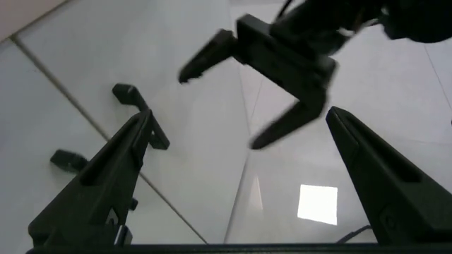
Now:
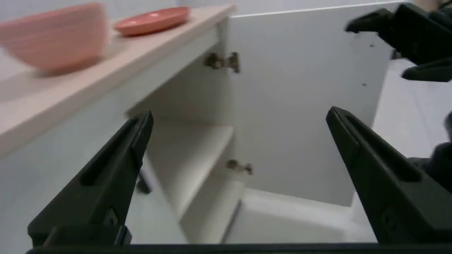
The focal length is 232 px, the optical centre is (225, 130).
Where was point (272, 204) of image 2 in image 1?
[274, 165]
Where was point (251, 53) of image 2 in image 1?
out of view
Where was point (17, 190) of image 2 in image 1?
out of view
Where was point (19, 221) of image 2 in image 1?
out of view
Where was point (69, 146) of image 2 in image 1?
out of view
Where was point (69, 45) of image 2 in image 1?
out of view
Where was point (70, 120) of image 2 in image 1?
out of view
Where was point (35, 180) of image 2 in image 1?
out of view
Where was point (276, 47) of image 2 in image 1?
out of view
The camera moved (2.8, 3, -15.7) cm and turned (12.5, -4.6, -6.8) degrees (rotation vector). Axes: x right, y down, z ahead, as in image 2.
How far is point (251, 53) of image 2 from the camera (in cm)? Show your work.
Match in image 1: out of view, so can't triangulate
Depth ~ 63.8 cm
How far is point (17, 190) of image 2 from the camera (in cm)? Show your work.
Match in image 1: out of view, so can't triangulate
Depth ~ 25.1 cm
